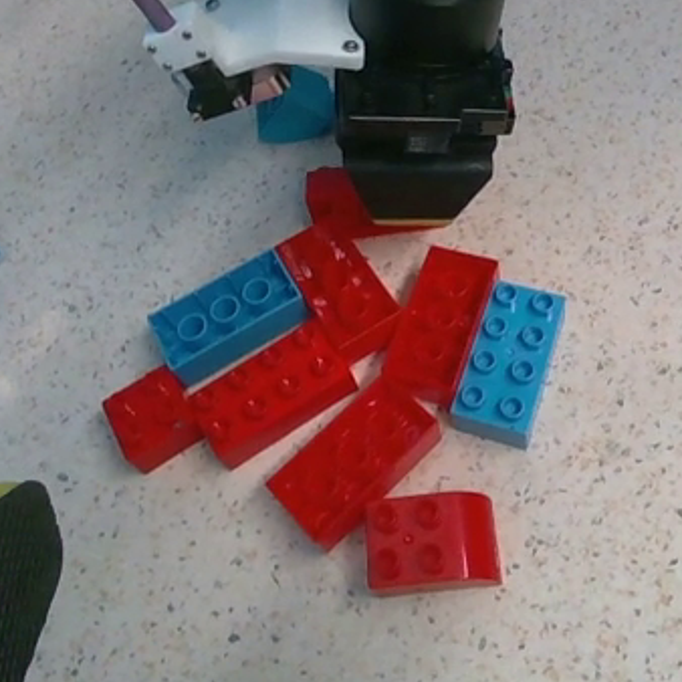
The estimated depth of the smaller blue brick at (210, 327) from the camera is 348 mm.
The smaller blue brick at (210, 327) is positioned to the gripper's left.
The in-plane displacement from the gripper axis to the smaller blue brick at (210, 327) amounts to 98 mm left and 120 mm down.
